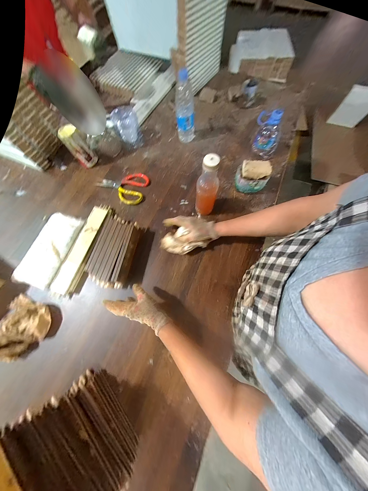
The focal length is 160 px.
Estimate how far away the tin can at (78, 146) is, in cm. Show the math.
Opposite edges: (62, 125), (94, 166)
True size ≈ 19.7 cm
Size in the image = √((94 - 62)² + (166 - 125)²) = 52 px
Depth = focal length × true size / size in the image = 160 × 19.7 / 52 = 60.6 cm
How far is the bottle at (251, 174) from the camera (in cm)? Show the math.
Opposite edges: (234, 176), (270, 176)
True size ≈ 12.7 cm
Size in the image = 270 - 234 = 36 px
Depth = focal length × true size / size in the image = 160 × 12.7 / 36 = 56.4 cm
